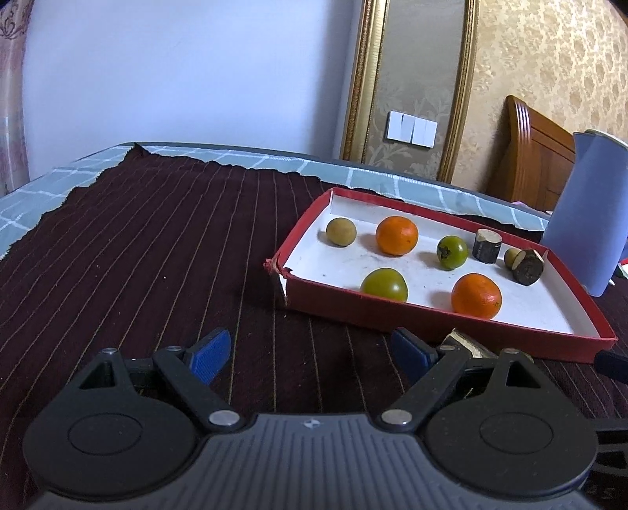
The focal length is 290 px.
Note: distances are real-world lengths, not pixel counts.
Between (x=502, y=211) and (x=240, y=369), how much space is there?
0.586m

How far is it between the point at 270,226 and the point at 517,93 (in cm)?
117.5

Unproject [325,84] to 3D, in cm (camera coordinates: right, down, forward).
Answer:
(4.6, -55.4, 80.2)

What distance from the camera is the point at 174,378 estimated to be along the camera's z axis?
0.244ft

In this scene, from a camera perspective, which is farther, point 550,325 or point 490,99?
point 490,99

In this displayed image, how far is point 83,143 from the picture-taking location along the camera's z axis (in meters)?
0.762

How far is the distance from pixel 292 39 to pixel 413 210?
75.0 cm

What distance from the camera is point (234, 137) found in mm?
867

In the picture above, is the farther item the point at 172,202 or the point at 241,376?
the point at 172,202

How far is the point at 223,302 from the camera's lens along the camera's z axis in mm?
204

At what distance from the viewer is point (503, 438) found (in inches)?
1.74

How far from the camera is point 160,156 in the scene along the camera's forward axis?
0.527 meters

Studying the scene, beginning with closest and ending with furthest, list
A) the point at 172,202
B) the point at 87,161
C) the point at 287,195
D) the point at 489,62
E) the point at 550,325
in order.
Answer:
the point at 550,325
the point at 172,202
the point at 287,195
the point at 87,161
the point at 489,62

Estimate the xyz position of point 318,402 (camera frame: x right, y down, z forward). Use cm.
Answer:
(0.4, 7.7, 14.6)

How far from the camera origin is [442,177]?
0.915 metres

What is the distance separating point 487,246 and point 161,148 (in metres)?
0.693

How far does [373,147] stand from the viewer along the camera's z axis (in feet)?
2.763
